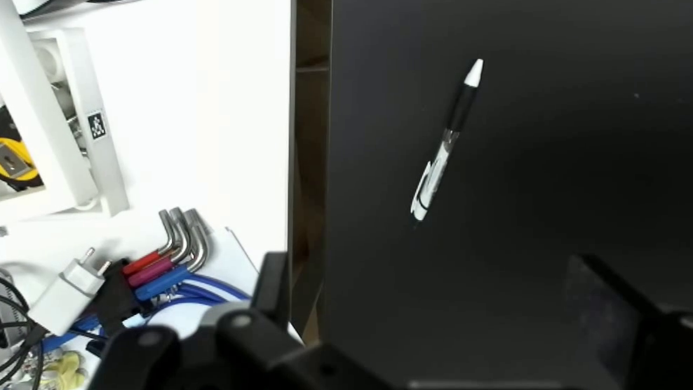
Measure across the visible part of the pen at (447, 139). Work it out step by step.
Actual span ≈ 13.1 cm
Endpoints: (414, 218), (481, 59)
Span in pixels = sqrt((481 - 414)^2 + (218 - 59)^2) = 173 px
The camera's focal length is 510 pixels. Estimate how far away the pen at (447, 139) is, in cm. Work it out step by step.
Distance from the camera = focal length * actual span / span in pixels = 510 * 13.1 / 173 = 38.6 cm
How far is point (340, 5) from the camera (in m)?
0.374
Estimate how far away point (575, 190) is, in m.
0.397
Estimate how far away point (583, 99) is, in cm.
37.2
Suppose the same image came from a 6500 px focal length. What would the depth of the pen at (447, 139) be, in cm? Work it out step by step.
Distance from the camera = focal length * actual span / span in pixels = 6500 * 13.1 / 173 = 492.2 cm
